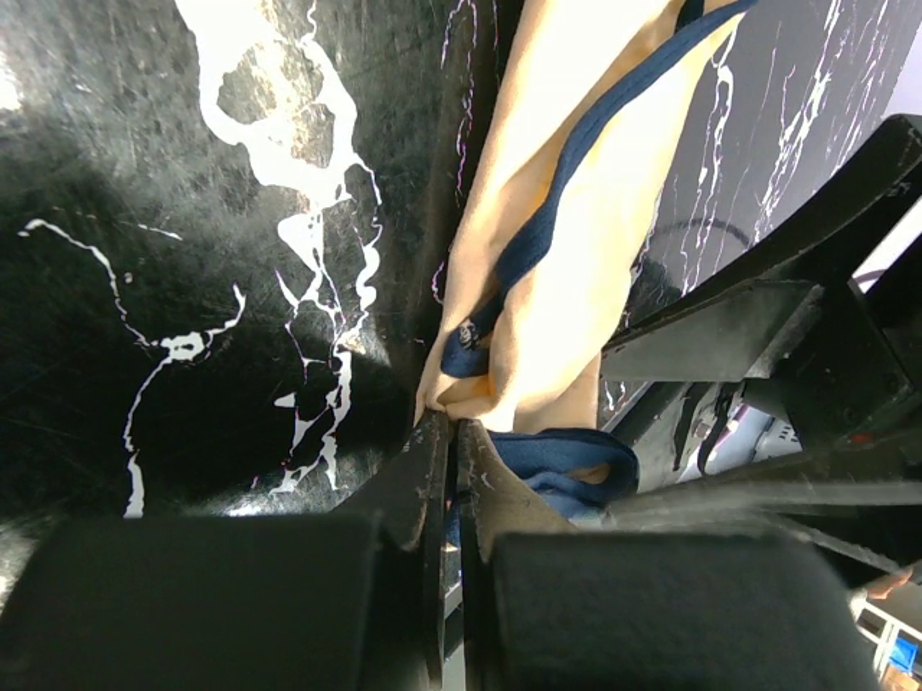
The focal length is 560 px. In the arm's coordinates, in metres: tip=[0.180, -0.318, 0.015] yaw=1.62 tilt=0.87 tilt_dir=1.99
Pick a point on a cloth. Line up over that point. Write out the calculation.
Cloth: pixel (602, 72)
Spot straight below the gripper: (436, 411)
Error right in the picture ~ 0.046 m
Error up in the picture ~ 0.081 m
Picture right, in the arm's axes = (cos(yaw), sin(yaw)) = (cos(1.62), sin(1.62)) = (-0.049, 0.999)
Picture up, in the arm's axes = (-sin(yaw), cos(yaw)) = (-0.999, -0.049)
Move = error right * picture right + error up * picture up = 0.046 * (-0.049, 0.999) + 0.081 * (-0.999, -0.049) = (-0.083, 0.042) m
Target = tip + move = (0.180, -0.318) + (-0.083, 0.042) = (0.097, -0.276) m
Distance to move = sqrt((-0.083)**2 + 0.042**2) = 0.093 m
Already lined up (within 0.02 m)? 0.093 >= 0.02, so no
